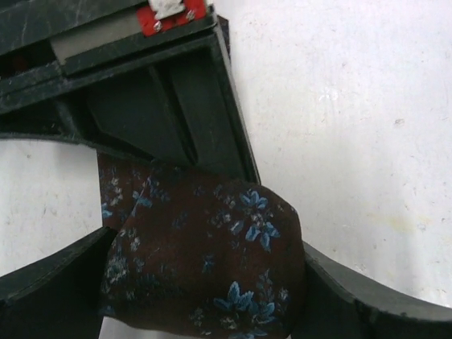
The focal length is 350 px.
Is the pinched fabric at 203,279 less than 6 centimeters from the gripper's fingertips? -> yep
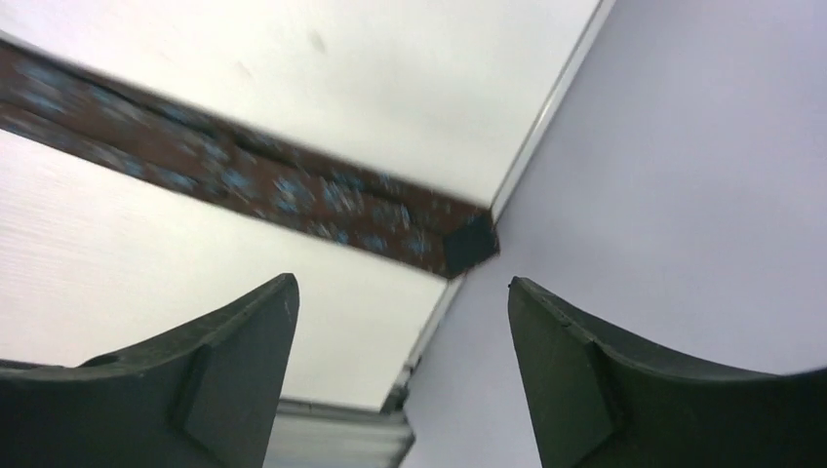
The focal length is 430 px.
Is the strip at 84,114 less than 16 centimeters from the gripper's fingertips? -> nope
